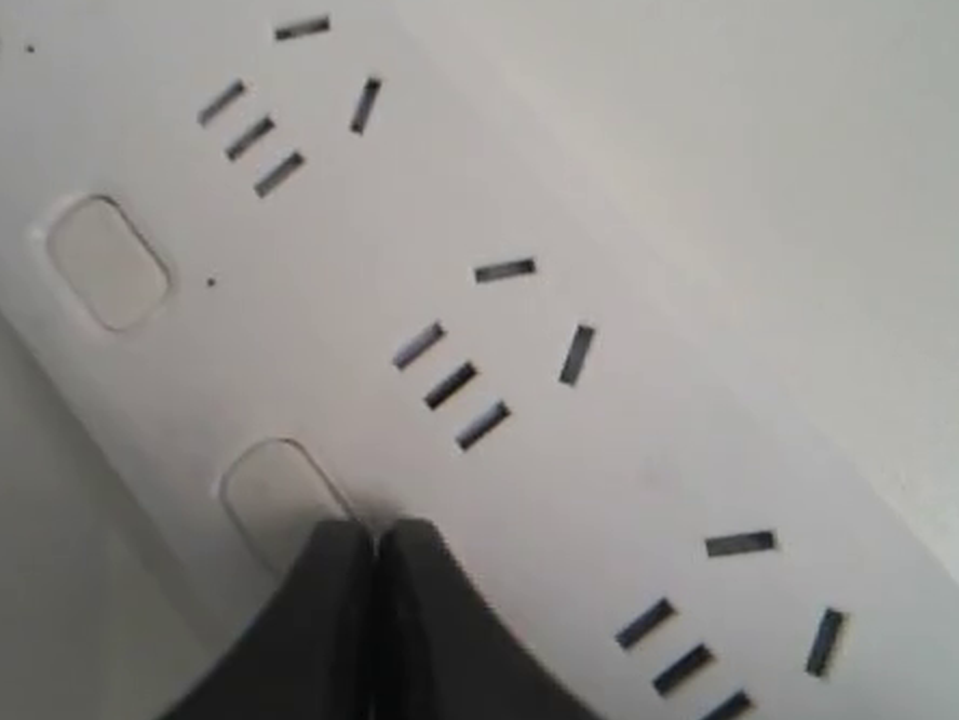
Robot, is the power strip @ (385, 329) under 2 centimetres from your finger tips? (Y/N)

N

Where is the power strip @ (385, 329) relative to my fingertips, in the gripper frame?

right: 0.2 centimetres, up: 3.1 centimetres, forward: 2.2 centimetres

